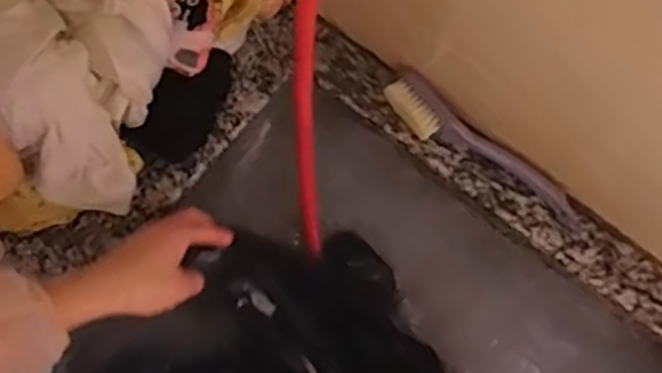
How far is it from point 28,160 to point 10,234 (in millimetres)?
95

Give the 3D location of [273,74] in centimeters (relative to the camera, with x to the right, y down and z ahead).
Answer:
(-6.1, -11.5, 76.4)

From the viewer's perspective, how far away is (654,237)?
2.415ft

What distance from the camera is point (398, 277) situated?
843 millimetres

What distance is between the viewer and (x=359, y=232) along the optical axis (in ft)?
2.76

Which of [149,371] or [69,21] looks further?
[149,371]

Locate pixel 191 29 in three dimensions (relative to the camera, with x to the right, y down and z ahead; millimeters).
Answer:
(-124, -139, 650)

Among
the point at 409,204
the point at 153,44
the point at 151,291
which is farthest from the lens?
the point at 409,204

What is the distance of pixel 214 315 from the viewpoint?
0.77m

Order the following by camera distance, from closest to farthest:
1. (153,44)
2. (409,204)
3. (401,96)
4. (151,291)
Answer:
(151,291)
(153,44)
(401,96)
(409,204)

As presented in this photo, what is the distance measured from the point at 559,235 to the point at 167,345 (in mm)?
411

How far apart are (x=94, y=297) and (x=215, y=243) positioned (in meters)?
0.15

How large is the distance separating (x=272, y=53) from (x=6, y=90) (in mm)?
286

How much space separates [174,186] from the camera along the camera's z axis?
0.72 meters

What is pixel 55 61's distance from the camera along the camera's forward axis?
0.59 meters

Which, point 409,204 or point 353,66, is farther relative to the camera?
point 409,204

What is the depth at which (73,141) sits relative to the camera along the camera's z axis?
614 mm

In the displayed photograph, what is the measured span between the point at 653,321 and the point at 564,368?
0.12 meters

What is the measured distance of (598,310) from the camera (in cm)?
81.4

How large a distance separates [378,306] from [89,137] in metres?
0.37

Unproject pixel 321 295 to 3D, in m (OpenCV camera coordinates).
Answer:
(-0.012, 0.121, 0.828)

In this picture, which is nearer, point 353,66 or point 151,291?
point 151,291

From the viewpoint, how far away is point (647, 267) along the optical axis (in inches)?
29.39
